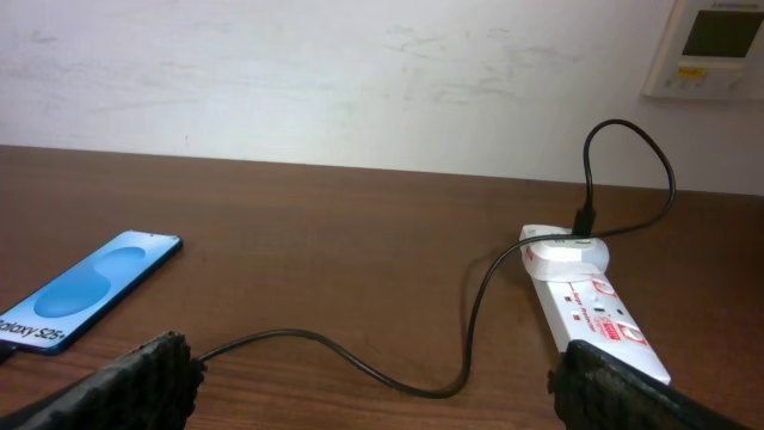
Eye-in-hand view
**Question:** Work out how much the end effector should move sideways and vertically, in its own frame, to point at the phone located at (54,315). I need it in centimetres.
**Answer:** left: 26.7, down: 13.5

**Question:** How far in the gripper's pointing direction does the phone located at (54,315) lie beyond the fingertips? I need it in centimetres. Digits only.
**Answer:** 17.7

